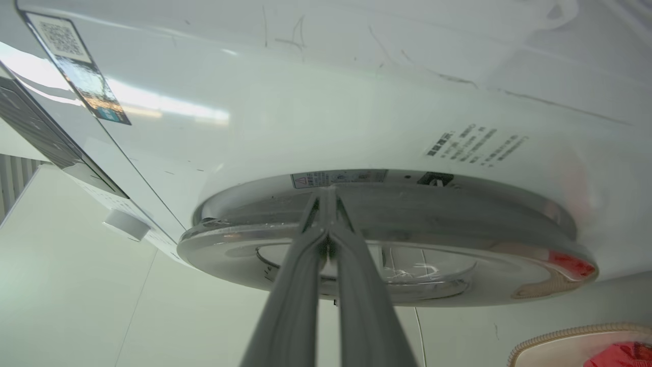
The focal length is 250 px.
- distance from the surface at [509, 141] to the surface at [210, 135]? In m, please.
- 0.185 meters
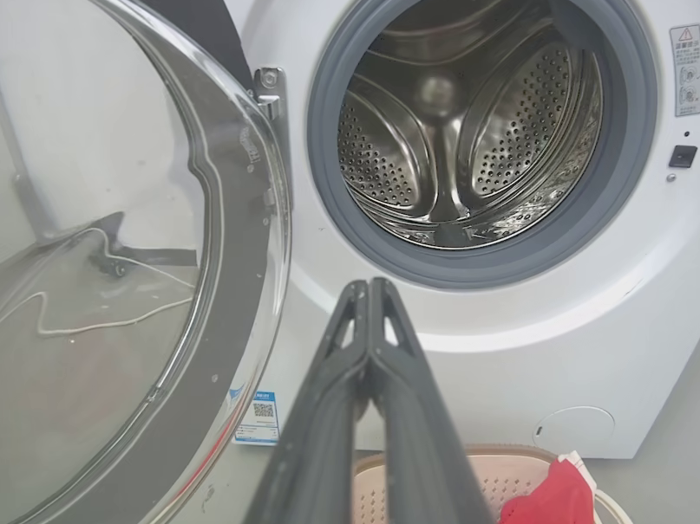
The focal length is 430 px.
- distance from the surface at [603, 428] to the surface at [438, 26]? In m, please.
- 0.671 meters
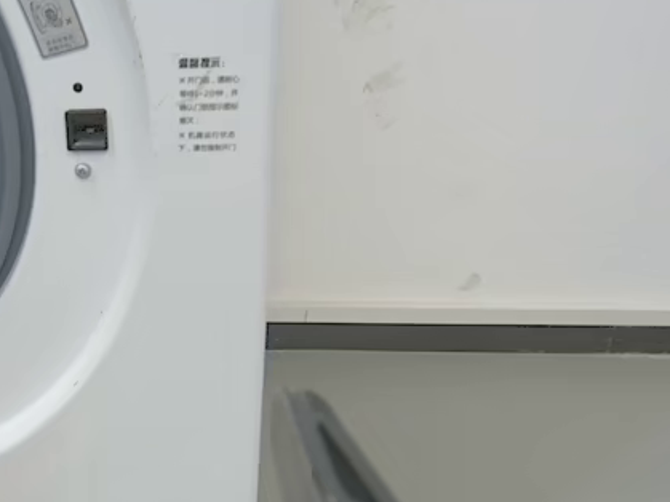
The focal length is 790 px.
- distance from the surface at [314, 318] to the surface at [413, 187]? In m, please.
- 0.212 meters
